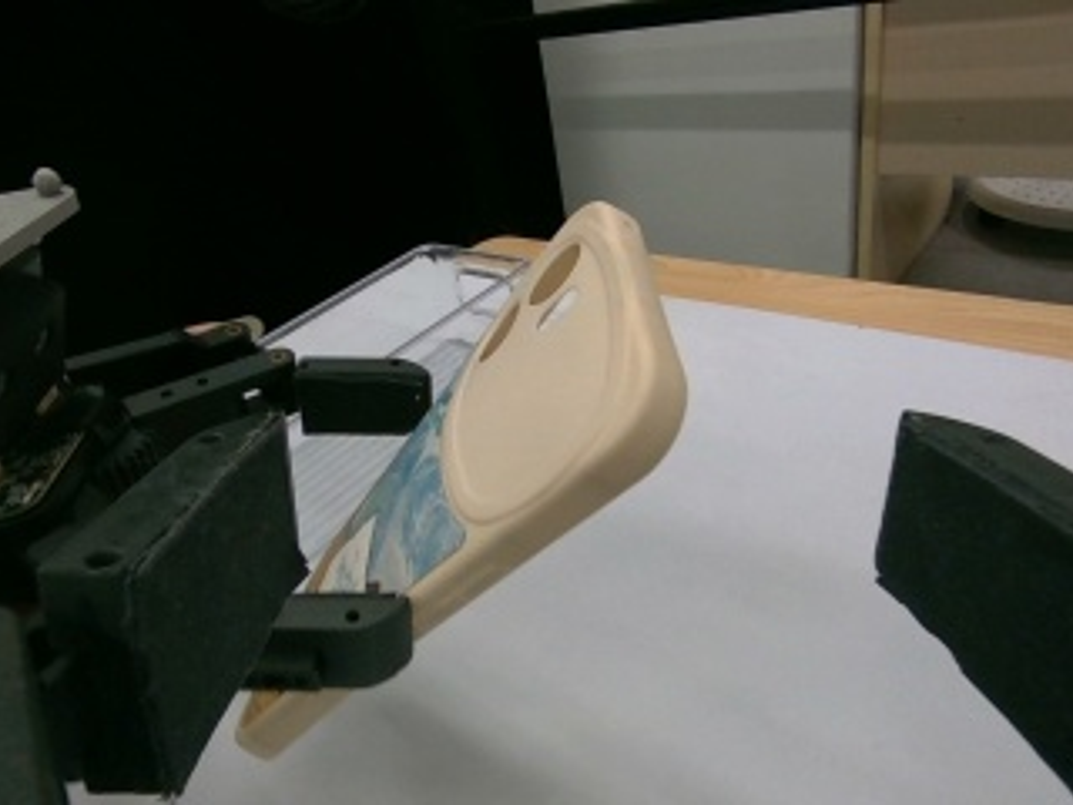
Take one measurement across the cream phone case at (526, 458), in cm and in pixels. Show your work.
True span ≈ 8.5 cm
Edges: (415, 614), (653, 281)
Span in the image = √((653 - 415)² + (614 - 281)²) = 409 px
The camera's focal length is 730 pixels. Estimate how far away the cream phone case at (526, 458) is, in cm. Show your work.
Depth = focal length · true span / span in the image = 730 · 8.5 / 409 = 15.2 cm
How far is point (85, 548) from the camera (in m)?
0.066
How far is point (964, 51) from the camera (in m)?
1.206
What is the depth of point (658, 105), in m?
1.576
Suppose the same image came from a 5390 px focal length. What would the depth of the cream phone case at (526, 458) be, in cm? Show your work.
Depth = focal length · true span / span in the image = 5390 · 8.5 / 409 = 112.0 cm
